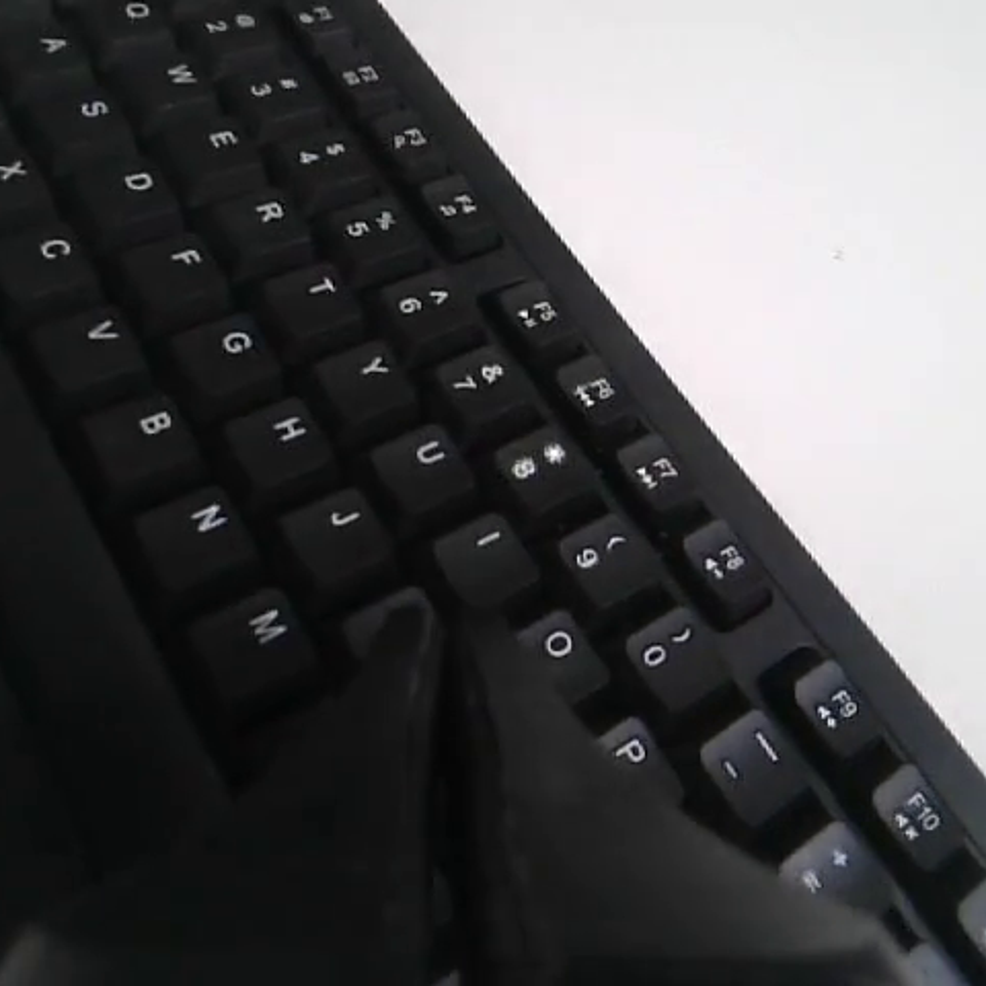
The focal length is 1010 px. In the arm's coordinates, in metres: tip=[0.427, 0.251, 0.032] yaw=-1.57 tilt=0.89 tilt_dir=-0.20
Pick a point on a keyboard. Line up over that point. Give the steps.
Keyboard: pixel (194, 358)
Spot straight below the gripper: (394, 777)
Gap right in the image ~ -0.035 m
Gap up in the image ~ 0.064 m
Image right, in the arm's axes = (cos(yaw), sin(yaw)) = (cos(-1.57), sin(-1.57)) = (0.001, -1.000)
Image up, in the arm's axes = (-sin(yaw), cos(yaw)) = (1.000, 0.001)
Move = gap right * image right + gap up * image up = -0.035 * (0.001, -1.000) + 0.064 * (1.000, 0.001) = (0.064, 0.035) m
Goal = tip + move = (0.427, 0.251) + (0.064, 0.035) = (0.491, 0.286) m
Distance to move = sqrt(0.064**2 + 0.035**2) = 0.073 m
Lined up already (within 0.02 m)? 0.073 >= 0.02, so no
